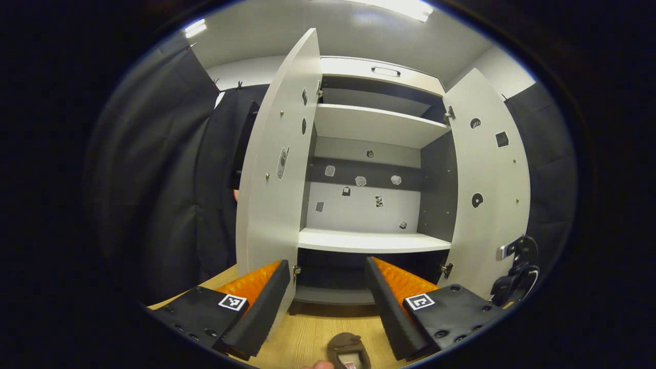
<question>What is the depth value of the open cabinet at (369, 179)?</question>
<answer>The open cabinet at (369, 179) sits 0.732 meters from the camera.</answer>
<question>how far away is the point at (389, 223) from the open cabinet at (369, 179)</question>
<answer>The direct distance between the open cabinet at (369, 179) and the point at (389, 223) works out to 0.256 meters.</answer>
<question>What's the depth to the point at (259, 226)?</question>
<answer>The distance from the camera to the point at (259, 226) is 0.191 meters.</answer>
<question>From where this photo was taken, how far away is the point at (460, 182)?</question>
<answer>The image puts the point at (460, 182) at a depth of 0.411 meters.</answer>
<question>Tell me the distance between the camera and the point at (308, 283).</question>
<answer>Relative to the camera, the point at (308, 283) sits at a depth of 0.497 meters.</answer>
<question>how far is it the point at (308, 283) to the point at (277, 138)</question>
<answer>The distance separating the point at (308, 283) and the point at (277, 138) is roughly 0.551 meters.</answer>
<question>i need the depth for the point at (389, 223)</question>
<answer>From the viewpoint of this photo, the point at (389, 223) is 0.719 meters away.</answer>
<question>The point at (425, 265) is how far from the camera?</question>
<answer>The range from the camera to the point at (425, 265) is 0.525 meters.</answer>
